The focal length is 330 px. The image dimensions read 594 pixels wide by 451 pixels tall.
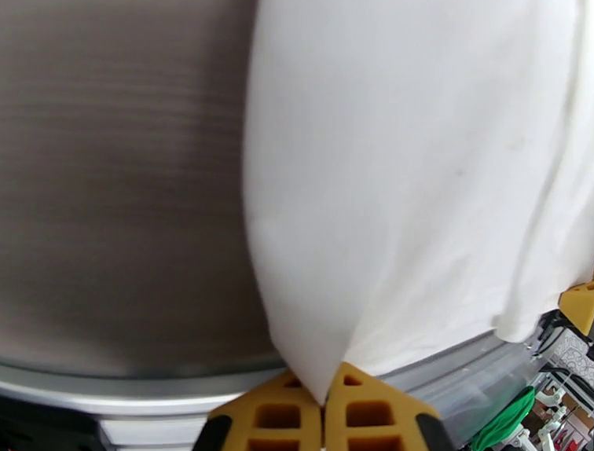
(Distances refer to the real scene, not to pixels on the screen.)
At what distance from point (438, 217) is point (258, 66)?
0.072 m

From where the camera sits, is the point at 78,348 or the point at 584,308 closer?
the point at 78,348

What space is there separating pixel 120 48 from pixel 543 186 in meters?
0.172

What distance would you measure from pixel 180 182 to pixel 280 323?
41 millimetres

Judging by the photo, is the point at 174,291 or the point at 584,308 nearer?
the point at 174,291

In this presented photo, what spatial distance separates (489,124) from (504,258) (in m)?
0.074

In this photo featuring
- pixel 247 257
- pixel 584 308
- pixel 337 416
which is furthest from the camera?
pixel 584 308

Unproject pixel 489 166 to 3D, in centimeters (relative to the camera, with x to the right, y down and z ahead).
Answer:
(6.8, -2.1, 10.1)

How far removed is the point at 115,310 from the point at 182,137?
47mm

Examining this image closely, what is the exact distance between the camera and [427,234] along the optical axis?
10.1 centimetres

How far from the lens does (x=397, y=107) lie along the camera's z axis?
7.7cm

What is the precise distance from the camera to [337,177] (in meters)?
0.078

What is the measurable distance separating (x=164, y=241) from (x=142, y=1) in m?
0.053

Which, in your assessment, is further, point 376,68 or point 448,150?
point 448,150

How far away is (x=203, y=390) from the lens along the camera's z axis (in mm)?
98

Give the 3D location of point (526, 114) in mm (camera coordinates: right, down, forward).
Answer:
(89, -43, 99)

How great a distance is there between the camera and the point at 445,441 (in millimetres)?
49

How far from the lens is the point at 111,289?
0.231 feet

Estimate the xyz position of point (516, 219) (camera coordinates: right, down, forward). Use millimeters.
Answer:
(99, -3, 124)

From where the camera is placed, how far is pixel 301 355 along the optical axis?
0.079 metres

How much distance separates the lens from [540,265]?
0.158 m

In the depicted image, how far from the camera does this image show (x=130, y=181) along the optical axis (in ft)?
0.203

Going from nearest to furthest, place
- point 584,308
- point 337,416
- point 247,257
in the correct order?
point 337,416
point 247,257
point 584,308
